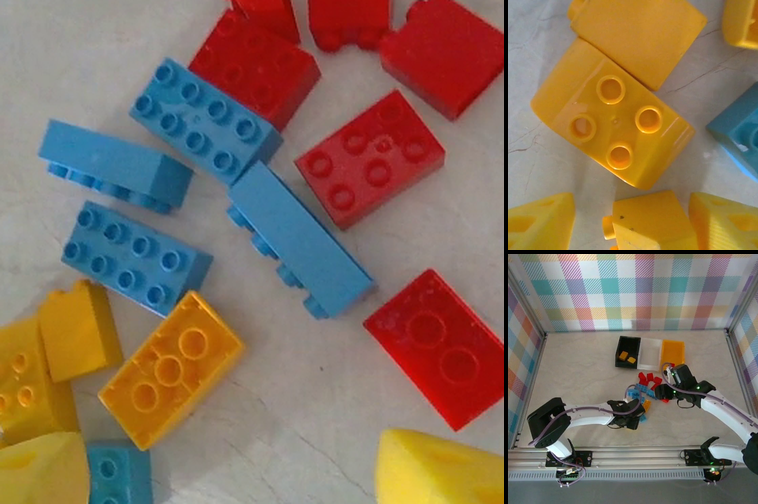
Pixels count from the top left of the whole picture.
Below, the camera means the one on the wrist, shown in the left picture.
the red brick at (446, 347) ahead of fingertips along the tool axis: 84 millimetres
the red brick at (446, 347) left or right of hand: Right
